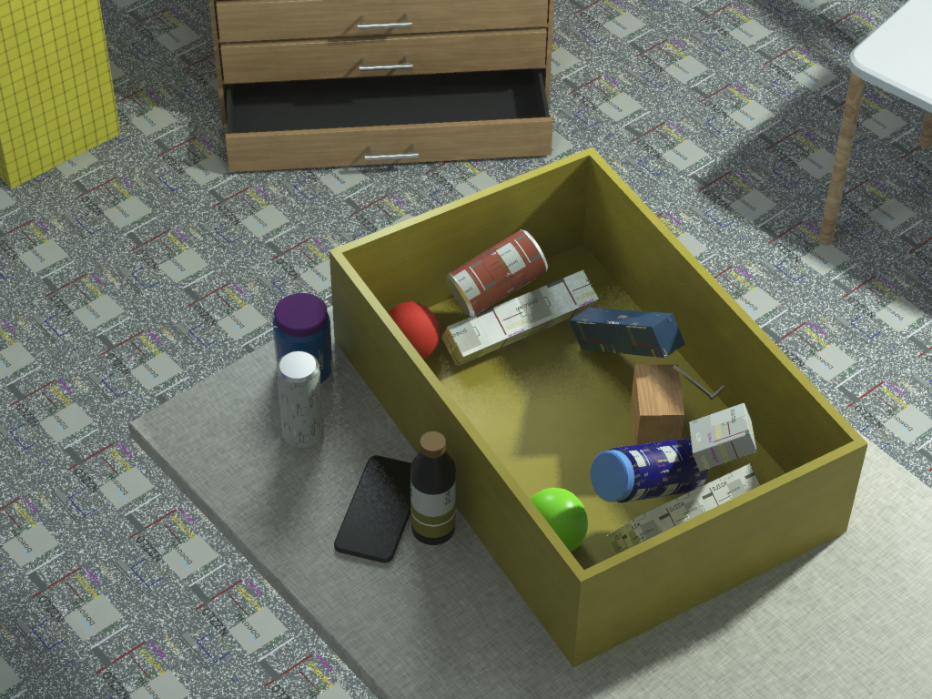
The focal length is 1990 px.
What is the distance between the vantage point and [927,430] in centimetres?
361.9

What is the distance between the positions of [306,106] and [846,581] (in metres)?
2.101

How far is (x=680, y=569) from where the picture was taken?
90.73 inches

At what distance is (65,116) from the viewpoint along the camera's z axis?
13.146 ft

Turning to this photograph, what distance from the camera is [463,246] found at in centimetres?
266.7

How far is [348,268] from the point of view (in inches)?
99.55

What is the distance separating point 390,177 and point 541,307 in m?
1.462

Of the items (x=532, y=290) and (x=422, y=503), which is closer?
(x=422, y=503)

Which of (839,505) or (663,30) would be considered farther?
(663,30)

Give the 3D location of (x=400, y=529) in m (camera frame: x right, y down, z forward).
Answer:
(-0.080, 0.221, 2.452)

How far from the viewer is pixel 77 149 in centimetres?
408.6

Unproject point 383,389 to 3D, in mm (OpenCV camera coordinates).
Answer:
(-106, 51, 2567)

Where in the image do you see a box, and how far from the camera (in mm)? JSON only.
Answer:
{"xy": [627, 332], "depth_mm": 2551}

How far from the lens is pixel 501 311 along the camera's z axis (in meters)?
2.641

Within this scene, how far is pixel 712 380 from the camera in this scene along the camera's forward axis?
8.558 feet

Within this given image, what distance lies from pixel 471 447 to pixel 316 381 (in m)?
0.235

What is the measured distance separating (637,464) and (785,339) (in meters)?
1.514
